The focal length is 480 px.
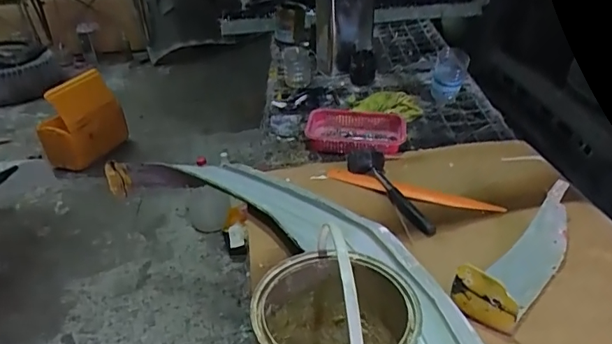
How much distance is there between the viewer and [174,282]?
1.800 metres

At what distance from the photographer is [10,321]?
1.618 metres

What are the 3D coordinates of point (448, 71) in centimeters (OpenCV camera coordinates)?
(38.3, -26.9, 127.8)

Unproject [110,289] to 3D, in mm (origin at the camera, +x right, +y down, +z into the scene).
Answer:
(-714, 428, 1743)

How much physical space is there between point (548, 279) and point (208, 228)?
152.6cm

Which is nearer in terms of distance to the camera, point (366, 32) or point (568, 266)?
point (568, 266)

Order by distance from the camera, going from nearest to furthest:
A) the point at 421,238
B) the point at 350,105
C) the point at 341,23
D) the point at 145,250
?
1. the point at 421,238
2. the point at 350,105
3. the point at 341,23
4. the point at 145,250

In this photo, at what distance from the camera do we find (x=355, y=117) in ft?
3.941

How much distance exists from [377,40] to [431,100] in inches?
23.34

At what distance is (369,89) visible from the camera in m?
1.441

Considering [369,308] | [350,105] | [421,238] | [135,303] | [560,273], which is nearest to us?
[369,308]

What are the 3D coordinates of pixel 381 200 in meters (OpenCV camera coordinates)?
(0.152, 0.057, 0.963)

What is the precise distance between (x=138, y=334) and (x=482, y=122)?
1254mm

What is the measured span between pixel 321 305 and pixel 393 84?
99.1 centimetres

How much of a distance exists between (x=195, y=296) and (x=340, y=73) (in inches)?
36.51

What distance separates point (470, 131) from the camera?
47.30 inches

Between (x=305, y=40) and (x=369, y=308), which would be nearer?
(x=369, y=308)

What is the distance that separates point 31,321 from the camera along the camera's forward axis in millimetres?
1622

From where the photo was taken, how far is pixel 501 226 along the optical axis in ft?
2.846

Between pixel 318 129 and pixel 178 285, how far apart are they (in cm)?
92.2

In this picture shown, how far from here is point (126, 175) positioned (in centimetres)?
106.1

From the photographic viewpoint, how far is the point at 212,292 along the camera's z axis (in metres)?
1.710

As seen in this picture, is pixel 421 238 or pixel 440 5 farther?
pixel 440 5
